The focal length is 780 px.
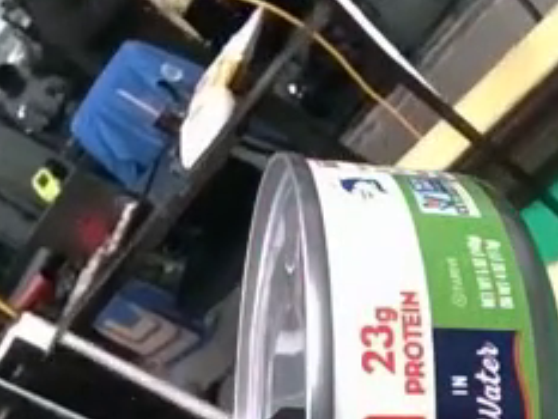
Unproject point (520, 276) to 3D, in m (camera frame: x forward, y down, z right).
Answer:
(0.098, 0.009, 0.031)

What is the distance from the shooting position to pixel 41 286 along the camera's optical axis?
2382 millimetres

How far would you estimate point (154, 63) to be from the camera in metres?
2.585

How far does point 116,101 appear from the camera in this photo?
8.271ft

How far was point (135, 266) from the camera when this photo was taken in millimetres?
2025

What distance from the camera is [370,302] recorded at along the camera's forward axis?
93mm

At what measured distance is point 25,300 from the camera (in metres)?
2.350

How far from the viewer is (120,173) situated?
2627mm

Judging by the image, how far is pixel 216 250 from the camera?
8.955ft

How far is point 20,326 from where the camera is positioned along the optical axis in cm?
171.0

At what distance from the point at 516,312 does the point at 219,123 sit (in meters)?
1.742

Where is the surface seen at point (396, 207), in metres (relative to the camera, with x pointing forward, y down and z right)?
(0.104, 0.000, 0.016)

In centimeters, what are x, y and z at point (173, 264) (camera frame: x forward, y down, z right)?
(280.4, 20.1, -36.4)
